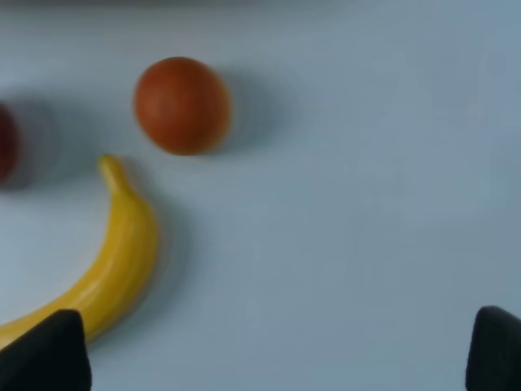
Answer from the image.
lens-to-round fruit @ (181, 99) distance (mm): 328
the banana range from camera (mm): 338
true width of the round fruit @ (181, 99) (mm): 68
